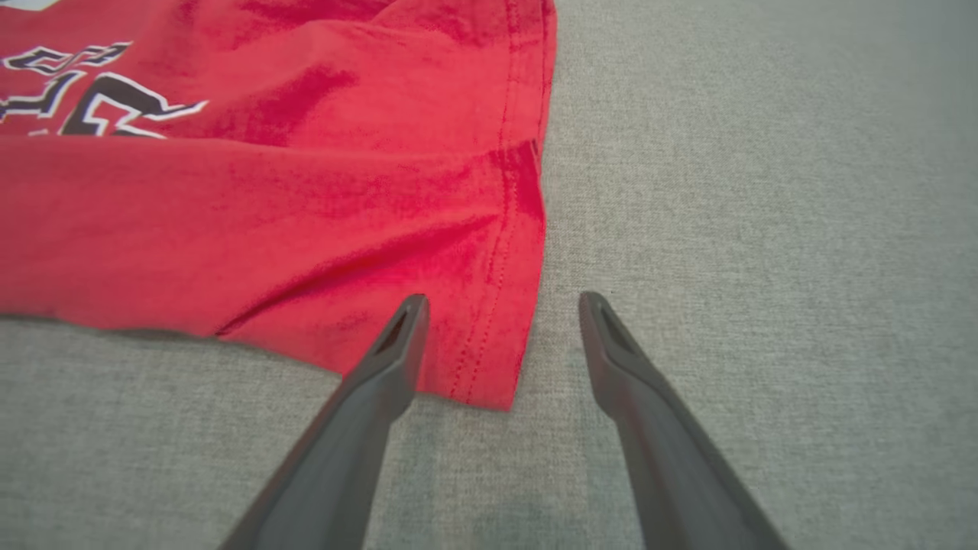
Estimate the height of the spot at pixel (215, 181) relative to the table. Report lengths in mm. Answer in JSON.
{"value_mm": 31}

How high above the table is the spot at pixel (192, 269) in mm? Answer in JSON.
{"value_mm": 21}

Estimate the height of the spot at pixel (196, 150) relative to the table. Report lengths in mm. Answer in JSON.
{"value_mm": 36}

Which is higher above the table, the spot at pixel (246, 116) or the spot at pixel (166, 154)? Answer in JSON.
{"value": "spot at pixel (166, 154)"}

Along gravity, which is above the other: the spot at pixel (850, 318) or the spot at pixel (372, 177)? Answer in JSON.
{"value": "spot at pixel (372, 177)"}

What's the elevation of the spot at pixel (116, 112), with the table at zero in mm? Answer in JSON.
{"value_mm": 18}

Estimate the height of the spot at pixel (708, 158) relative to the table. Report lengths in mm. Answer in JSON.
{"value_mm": 0}

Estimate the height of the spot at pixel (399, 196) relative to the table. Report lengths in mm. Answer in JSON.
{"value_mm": 17}

